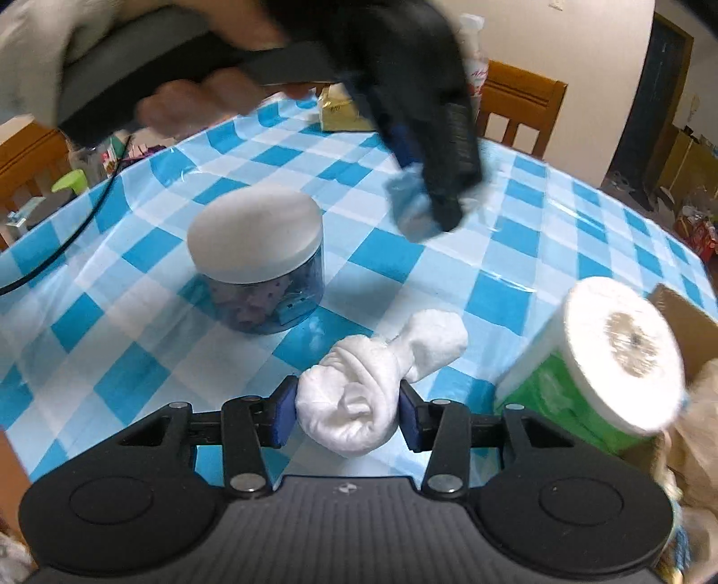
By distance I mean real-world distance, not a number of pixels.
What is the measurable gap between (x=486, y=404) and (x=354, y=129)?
456mm

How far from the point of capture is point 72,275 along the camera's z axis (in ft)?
0.912

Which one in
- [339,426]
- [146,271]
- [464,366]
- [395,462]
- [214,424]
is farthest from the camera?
[146,271]

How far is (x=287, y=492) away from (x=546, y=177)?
57.2cm

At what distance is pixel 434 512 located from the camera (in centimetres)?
4.8

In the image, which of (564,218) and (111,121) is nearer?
(111,121)

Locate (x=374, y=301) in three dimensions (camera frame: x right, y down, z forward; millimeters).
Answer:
(21, -6, 275)

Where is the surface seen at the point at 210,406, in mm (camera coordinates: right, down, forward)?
(-96, 68, 212)

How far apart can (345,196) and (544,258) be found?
236mm

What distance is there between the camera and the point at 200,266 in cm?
20.2

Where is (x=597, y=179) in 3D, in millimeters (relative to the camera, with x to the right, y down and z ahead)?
(1535, -797, 1518)

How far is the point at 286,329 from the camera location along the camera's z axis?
0.834 ft

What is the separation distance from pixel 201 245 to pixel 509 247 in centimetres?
29.9

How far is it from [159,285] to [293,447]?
198 mm

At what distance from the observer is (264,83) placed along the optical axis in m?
0.108

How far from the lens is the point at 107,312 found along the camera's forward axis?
257mm

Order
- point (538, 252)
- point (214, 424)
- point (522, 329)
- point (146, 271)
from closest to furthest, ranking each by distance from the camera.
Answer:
point (214, 424)
point (522, 329)
point (146, 271)
point (538, 252)

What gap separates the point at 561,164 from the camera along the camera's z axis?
1.603m

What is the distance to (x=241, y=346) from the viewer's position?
24.4cm

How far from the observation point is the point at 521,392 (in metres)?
0.174

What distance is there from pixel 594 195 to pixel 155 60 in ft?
2.027

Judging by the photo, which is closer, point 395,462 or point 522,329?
point 395,462

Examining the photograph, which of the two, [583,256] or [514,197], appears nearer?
[583,256]
